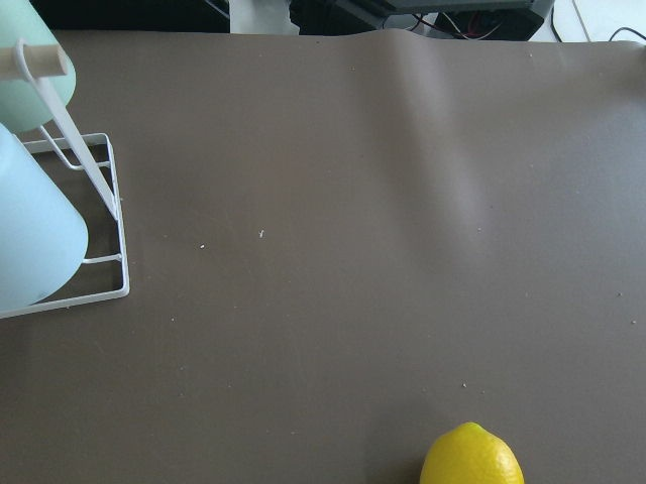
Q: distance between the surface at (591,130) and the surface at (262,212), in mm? The distance is about 350 mm.
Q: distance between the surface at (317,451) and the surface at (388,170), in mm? The distance is about 238 mm.
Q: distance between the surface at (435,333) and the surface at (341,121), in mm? The distance is about 204 mm.
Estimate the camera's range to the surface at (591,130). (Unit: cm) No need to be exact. That's 48 cm.
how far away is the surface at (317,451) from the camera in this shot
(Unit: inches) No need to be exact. About 13 in.
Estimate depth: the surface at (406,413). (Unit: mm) Its depth is about 351 mm.
